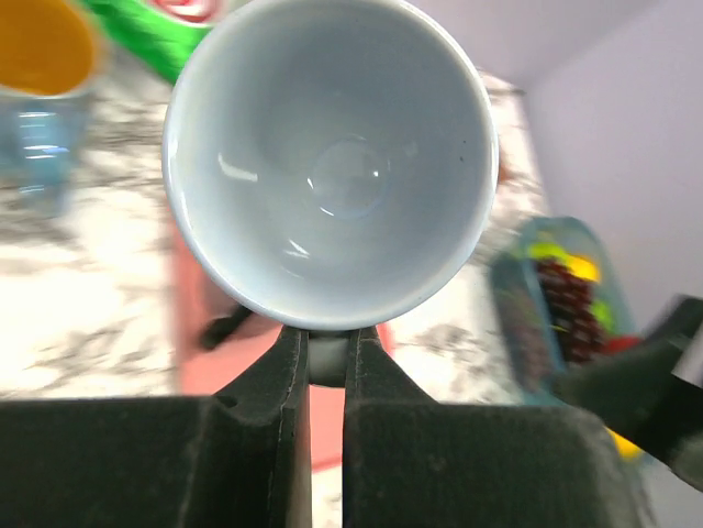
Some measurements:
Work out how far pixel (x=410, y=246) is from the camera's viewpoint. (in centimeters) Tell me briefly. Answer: Pixel (x=410, y=246) appears at a camera distance of 12.6 cm.
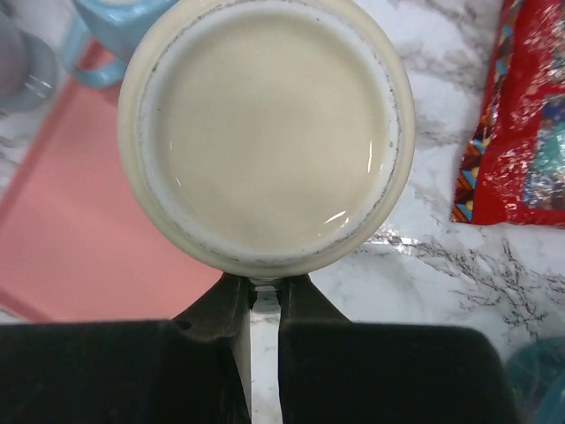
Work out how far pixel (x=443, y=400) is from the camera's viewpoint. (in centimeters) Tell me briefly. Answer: Pixel (x=443, y=400) appears at a camera distance of 3.0 cm.
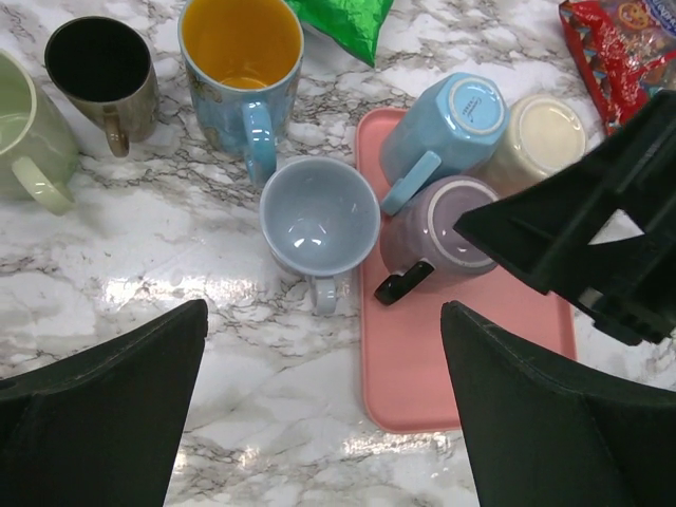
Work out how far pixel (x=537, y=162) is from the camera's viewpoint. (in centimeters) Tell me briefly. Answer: Pixel (x=537, y=162) appears at a camera distance of 34.6 cm.
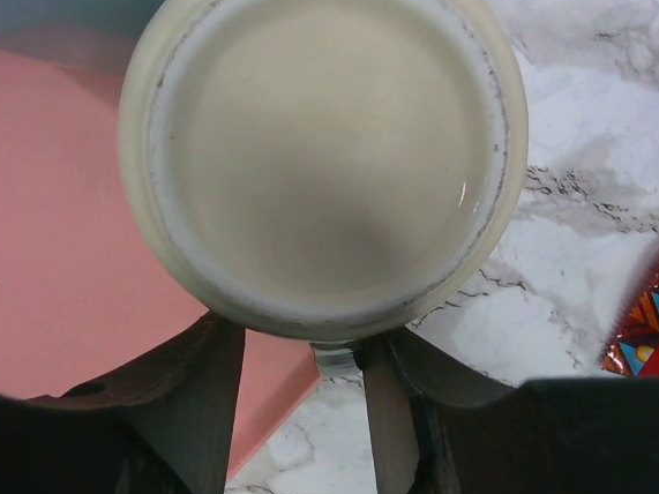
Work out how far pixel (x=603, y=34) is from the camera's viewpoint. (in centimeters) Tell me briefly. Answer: Pixel (x=603, y=34) appears at a camera distance of 16.8 cm.
